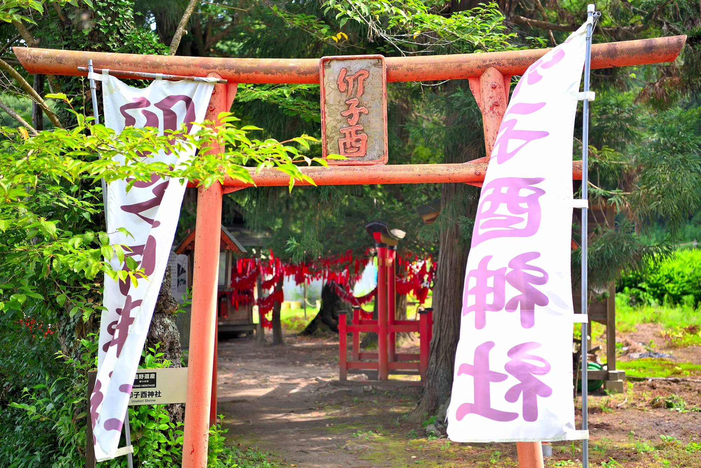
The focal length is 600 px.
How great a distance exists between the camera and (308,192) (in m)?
9.06

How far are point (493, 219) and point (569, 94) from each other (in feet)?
2.96

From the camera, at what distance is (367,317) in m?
16.3

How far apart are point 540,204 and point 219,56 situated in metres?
7.09

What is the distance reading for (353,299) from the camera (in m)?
14.8

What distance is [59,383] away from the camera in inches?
197

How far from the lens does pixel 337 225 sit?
46.0 ft

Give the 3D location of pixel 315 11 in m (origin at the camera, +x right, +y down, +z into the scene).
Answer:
(-0.43, -2.72, 7.37)

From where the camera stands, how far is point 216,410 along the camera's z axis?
6.68 metres

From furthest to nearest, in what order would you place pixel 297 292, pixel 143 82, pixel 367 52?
pixel 297 292 → pixel 367 52 → pixel 143 82

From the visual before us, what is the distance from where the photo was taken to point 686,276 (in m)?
16.2

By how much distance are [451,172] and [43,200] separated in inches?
108

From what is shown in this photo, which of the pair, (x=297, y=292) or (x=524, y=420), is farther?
(x=297, y=292)

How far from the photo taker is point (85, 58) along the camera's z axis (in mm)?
4184

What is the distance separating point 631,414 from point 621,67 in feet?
15.0

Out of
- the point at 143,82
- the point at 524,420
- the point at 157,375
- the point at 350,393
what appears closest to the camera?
the point at 524,420

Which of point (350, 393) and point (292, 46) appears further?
point (350, 393)

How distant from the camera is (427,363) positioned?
9.52m

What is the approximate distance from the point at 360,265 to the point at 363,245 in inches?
28.3

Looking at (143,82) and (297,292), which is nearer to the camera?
(143,82)

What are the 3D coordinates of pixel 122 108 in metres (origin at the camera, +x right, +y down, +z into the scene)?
(-1.55, -0.86, 4.11)

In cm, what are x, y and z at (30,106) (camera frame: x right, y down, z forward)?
(-648, -259, 1220)

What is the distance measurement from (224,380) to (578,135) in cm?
757
